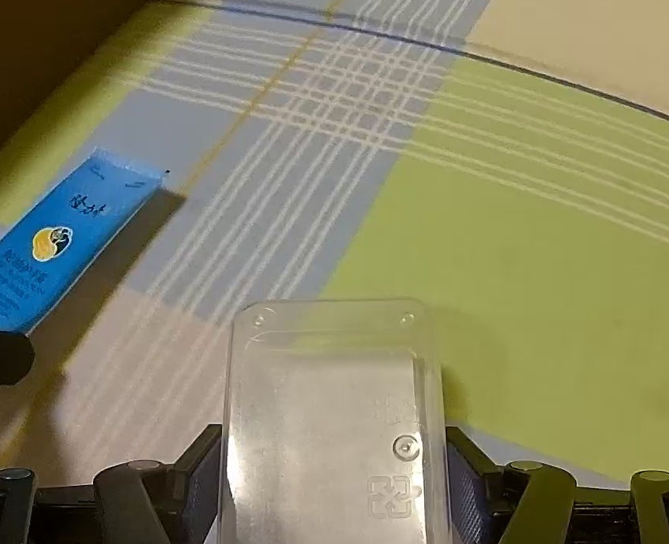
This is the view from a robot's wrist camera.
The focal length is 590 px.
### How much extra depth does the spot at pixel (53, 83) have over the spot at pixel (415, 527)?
6.8 in behind.

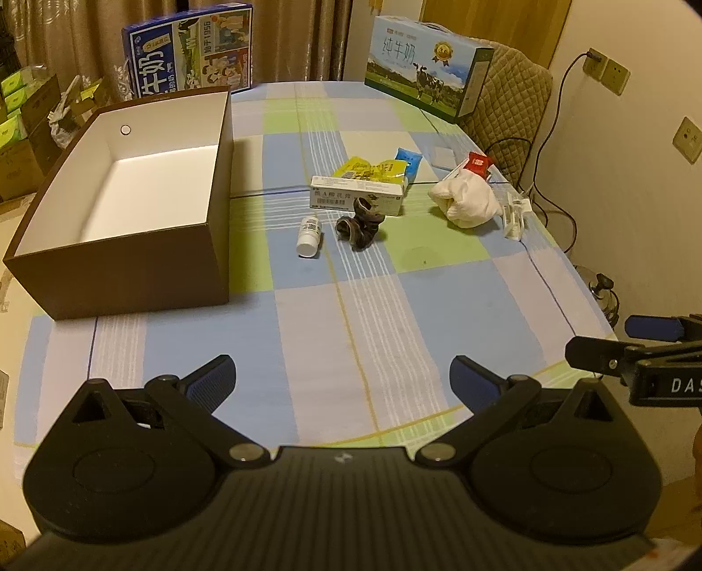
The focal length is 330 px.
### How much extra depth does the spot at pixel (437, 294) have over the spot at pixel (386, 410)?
3.5 in behind.

